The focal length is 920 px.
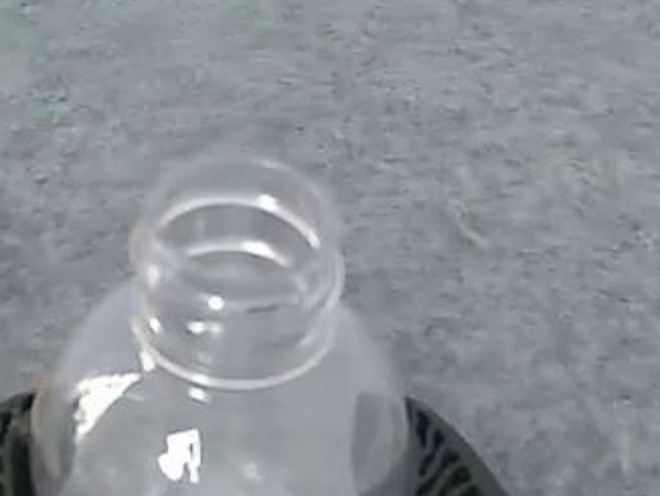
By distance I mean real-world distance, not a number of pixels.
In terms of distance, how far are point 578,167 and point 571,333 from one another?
0.244ft

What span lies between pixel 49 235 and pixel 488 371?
6.36 inches

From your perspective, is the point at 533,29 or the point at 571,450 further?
the point at 533,29

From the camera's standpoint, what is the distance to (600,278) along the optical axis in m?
0.334

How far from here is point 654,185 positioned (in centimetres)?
36.0

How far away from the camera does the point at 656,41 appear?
411 mm

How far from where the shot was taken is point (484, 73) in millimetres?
390

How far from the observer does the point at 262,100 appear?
37.3cm

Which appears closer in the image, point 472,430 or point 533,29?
point 472,430

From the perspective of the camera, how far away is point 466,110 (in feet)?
1.239

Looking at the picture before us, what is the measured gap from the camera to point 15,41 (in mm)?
383

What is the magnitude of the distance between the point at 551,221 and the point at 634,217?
30mm

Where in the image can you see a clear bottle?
(231, 369)

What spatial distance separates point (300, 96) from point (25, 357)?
155mm

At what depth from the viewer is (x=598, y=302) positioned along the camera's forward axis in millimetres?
328

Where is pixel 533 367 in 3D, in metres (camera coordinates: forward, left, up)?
(0.312, -0.066, -0.039)

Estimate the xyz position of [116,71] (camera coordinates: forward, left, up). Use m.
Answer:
(0.378, 0.089, 0.074)
